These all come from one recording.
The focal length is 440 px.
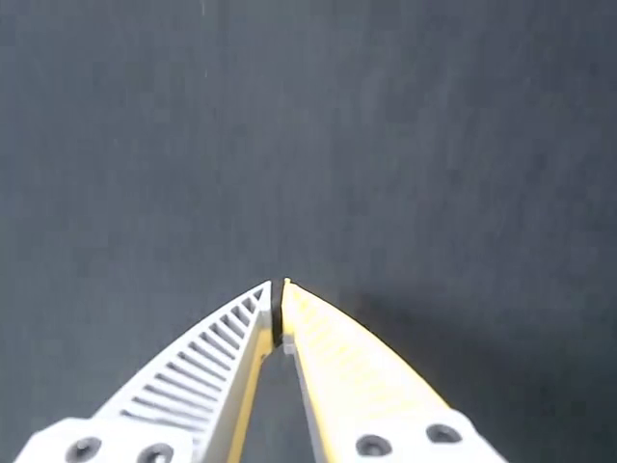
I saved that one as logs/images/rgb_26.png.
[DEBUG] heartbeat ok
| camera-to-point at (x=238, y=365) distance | 93 mm |
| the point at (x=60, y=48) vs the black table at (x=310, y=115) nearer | the black table at (x=310, y=115) |
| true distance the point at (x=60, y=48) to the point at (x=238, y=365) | 186 mm |
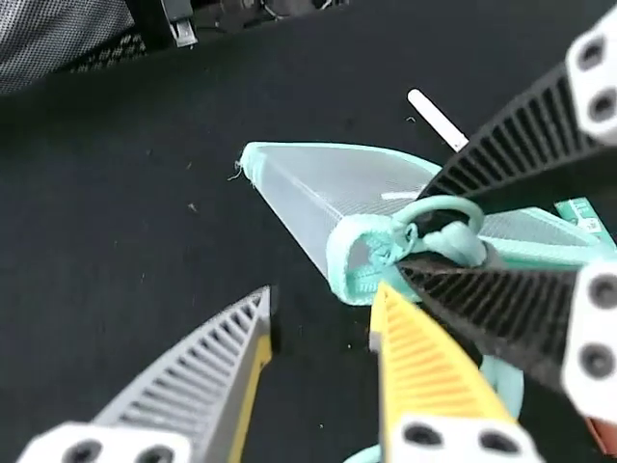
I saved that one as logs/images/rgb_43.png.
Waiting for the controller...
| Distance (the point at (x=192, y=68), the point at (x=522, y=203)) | 363 mm |
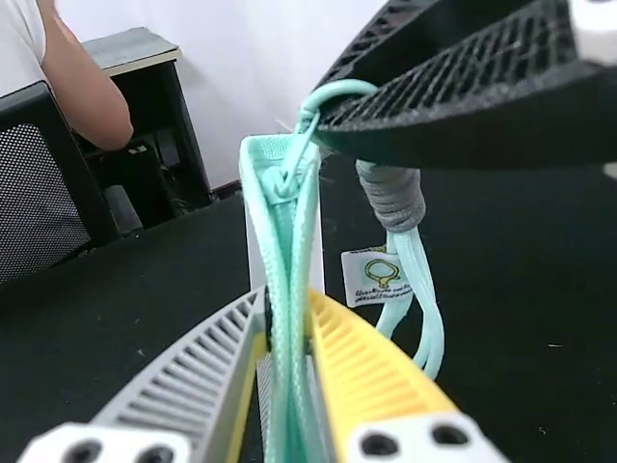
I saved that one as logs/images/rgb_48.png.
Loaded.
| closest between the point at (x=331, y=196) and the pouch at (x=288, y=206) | the pouch at (x=288, y=206) |
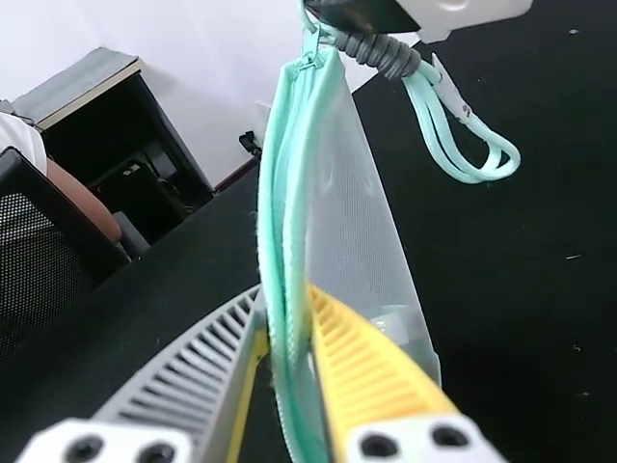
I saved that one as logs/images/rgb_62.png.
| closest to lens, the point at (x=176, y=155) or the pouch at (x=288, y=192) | the pouch at (x=288, y=192) |
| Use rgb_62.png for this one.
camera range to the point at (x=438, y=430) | 75 mm |
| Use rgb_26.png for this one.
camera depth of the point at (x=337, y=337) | 102 mm |
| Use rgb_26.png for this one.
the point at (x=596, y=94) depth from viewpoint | 153 mm |
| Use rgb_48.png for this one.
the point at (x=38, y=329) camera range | 410 mm |
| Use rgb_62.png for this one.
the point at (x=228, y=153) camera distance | 2042 mm |
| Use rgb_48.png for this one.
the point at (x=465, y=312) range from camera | 348 mm |
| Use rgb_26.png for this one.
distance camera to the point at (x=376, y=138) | 165 mm |
